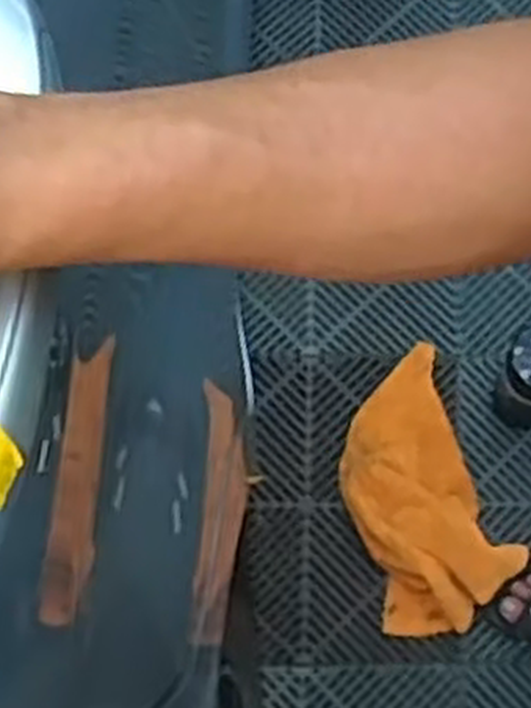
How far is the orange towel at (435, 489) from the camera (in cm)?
143.2
